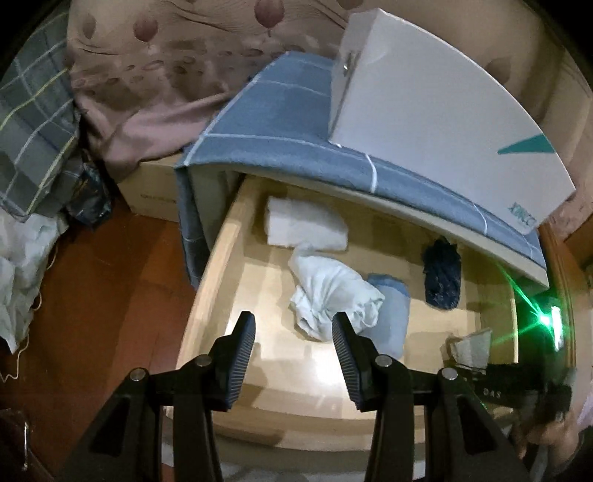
**Question:** Report the depth value at the dark navy patterned garment at (443, 278). Answer in a sentence.
**Answer:** The dark navy patterned garment at (443, 278) appears at a camera distance of 0.261 metres.

**Question:** Are the camera and the rolled light-blue garment at (389, 318) separated by more than 0.34 metres?
**Answer:** no

**Question:** Please tell me the depth of the crumpled white garment at (329, 289) as seen from the camera. Answer in a sentence.
**Answer:** The camera sees the crumpled white garment at (329, 289) at a depth of 0.200 metres.

**Question:** Let me know the depth of the folded white cloth at (304, 226). Answer in a sentence.
**Answer:** From the viewpoint of this photo, the folded white cloth at (304, 226) is 0.248 metres away.

**Question:** Give me the range from the camera to the wooden drawer at (208, 281). Answer in a sentence.
**Answer:** Along the camera's viewing axis, the wooden drawer at (208, 281) is 0.167 metres out.

**Question:** The blue checked cloth at (281, 122) and the white box at (437, 122): which of them is farther from the lens? Answer in a sentence.
**Answer:** Of the blue checked cloth at (281, 122) and the white box at (437, 122), the camera is farther from the blue checked cloth.

**Question:** How much distance separates the camera from point (347, 122)? Answer in a sentence.
**Answer:** The image puts point (347, 122) at a depth of 0.144 metres.

